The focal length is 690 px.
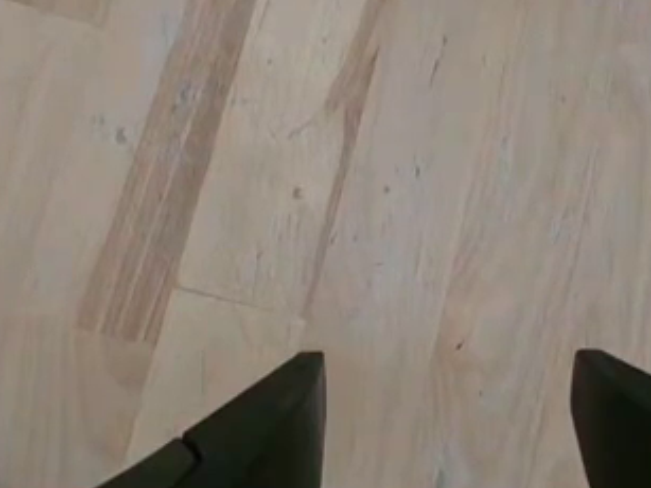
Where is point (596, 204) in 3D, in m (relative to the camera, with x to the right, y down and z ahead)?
(0.106, -0.015, 0.259)

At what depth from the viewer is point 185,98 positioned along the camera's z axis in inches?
9.65

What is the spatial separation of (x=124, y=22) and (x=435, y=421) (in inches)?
7.01

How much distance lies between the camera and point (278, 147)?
0.247 meters

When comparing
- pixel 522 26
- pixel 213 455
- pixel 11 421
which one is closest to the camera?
pixel 213 455

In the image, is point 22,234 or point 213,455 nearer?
point 213,455

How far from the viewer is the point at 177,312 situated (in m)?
0.236

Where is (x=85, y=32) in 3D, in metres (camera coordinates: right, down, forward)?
(-0.082, -0.072, 0.244)

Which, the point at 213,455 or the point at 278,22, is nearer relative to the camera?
the point at 213,455

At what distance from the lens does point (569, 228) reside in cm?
25.7

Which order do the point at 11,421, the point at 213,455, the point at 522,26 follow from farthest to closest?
1. the point at 522,26
2. the point at 11,421
3. the point at 213,455

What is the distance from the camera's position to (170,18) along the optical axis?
0.248m

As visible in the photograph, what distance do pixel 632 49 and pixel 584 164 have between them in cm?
5.4

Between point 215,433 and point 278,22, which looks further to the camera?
point 278,22

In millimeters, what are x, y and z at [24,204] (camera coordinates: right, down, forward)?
(-99, -13, 235)

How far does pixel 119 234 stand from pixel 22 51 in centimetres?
7.0

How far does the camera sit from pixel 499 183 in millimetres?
256

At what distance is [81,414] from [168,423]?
2.8cm

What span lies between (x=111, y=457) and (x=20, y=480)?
1.11 inches

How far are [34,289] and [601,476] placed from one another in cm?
19.4

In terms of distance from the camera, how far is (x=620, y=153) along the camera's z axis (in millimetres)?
263

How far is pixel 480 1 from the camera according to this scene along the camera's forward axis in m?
0.263

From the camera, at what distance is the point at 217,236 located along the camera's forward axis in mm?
241
